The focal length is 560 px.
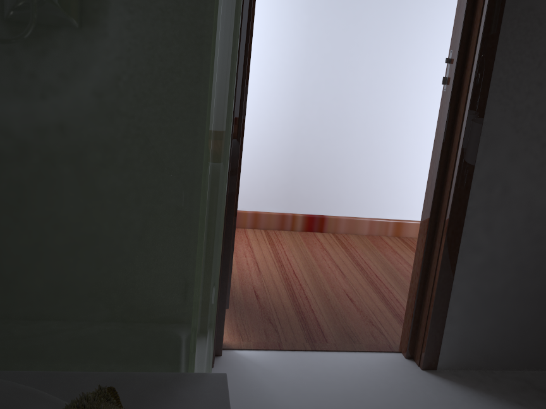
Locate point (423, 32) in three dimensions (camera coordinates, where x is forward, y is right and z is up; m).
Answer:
(3.30, 0.89, 1.02)

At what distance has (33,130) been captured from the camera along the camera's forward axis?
0.92m

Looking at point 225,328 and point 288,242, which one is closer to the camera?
point 225,328

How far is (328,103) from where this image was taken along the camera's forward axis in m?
3.33

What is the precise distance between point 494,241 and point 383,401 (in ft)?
2.18

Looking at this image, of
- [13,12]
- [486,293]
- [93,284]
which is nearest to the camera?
[13,12]

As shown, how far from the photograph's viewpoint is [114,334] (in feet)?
3.39

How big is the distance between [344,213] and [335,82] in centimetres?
81

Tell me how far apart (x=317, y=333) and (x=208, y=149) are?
1.42 m

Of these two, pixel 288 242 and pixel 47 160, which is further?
pixel 288 242

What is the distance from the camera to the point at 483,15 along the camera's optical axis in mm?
1734

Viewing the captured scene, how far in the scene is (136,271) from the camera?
1.01 m

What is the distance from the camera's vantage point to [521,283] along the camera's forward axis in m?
2.00

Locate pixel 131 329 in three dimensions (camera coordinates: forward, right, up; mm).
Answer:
(1035, -259, -230)

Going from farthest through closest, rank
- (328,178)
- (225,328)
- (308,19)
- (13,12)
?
(328,178) > (308,19) > (225,328) > (13,12)

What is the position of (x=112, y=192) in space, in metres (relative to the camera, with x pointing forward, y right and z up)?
(0.96, -0.27, 0.02)

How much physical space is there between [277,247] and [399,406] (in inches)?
58.3

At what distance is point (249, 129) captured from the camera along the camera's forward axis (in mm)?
3307

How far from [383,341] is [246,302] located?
0.60m

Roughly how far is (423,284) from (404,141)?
1.61m

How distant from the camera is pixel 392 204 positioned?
140 inches

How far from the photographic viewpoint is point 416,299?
2.04 metres

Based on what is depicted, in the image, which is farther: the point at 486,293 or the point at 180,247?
the point at 486,293
